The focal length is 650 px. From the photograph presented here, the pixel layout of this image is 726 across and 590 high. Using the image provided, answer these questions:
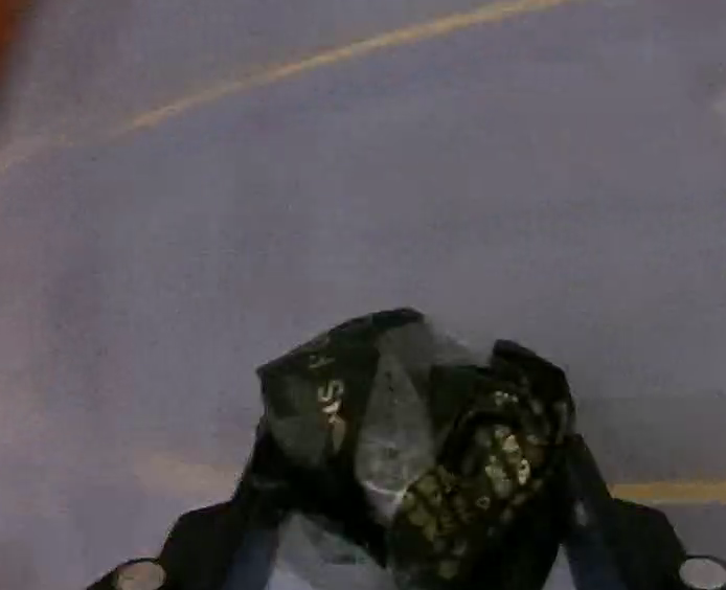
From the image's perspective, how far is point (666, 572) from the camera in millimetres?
75

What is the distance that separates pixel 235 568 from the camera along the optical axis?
87 mm

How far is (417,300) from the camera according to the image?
0.189 metres

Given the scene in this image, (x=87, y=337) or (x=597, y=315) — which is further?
(x=87, y=337)

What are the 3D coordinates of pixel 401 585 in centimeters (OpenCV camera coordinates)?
(0.5, 4.5, 9.4)

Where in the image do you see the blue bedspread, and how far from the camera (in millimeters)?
[436,135], 202 millimeters

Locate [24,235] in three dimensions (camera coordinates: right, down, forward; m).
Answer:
(-0.201, -0.034, 0.343)

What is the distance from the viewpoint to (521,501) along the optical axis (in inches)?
3.79

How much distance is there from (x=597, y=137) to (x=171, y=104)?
206mm

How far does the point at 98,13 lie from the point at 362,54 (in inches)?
10.28

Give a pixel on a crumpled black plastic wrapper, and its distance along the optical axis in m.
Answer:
[447,501], 0.095 m

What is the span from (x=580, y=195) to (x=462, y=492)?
10.4 cm

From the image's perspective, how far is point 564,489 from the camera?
0.330 ft

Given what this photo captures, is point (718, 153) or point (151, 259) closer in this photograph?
point (718, 153)

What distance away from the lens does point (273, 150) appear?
0.243 metres

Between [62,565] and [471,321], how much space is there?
21.6 centimetres

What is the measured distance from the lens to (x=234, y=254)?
23.7cm

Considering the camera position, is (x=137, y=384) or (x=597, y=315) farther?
(x=137, y=384)

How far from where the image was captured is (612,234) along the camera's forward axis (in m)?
0.161
